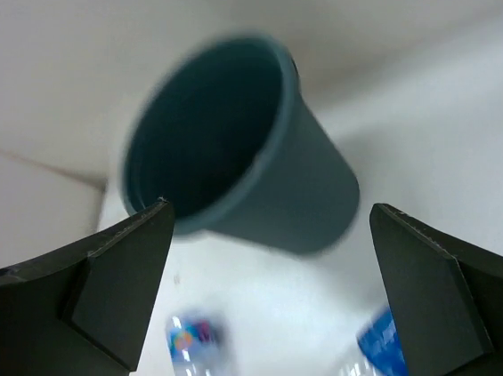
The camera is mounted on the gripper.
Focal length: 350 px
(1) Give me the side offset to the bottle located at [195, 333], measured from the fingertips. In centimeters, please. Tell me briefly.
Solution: Estimate: 11 cm left.
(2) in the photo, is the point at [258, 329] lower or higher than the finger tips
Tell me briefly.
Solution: The point at [258, 329] is lower in the photo.
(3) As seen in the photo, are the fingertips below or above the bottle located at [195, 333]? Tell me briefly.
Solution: In the photo, the fingertips are above the bottle located at [195, 333].
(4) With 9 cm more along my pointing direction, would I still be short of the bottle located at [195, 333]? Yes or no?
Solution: No.
